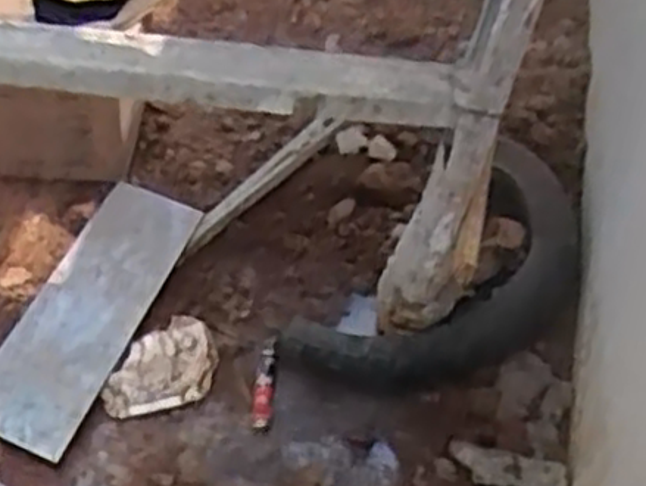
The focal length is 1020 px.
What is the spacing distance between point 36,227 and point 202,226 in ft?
0.810

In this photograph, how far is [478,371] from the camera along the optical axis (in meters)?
1.292

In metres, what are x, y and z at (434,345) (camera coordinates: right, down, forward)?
(0.140, 0.131, 1.327)

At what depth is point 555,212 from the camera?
1.385 metres

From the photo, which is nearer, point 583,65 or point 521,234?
point 521,234

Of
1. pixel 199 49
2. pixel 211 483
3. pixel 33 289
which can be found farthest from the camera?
pixel 33 289

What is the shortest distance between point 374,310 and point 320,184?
0.234 metres

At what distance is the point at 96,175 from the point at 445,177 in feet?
1.843

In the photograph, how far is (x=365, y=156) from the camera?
1.551 meters

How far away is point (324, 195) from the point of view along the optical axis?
5.020 feet

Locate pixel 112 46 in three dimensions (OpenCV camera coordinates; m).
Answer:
(-0.229, -0.214, 1.099)

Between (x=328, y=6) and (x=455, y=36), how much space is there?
0.741ft

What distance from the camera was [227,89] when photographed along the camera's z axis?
108.3cm

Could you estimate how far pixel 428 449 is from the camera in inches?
49.42

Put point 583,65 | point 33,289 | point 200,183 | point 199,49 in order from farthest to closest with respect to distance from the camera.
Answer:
1. point 583,65
2. point 200,183
3. point 33,289
4. point 199,49

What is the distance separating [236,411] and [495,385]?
322mm

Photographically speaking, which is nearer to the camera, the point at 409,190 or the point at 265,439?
the point at 265,439

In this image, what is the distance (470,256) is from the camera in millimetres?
1184

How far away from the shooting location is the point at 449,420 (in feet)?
4.146

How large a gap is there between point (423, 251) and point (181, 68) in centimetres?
36.7

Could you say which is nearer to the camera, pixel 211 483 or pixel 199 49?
pixel 199 49

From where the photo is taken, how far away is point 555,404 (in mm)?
1284

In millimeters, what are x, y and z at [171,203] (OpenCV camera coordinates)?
(-218, -56, 1457)
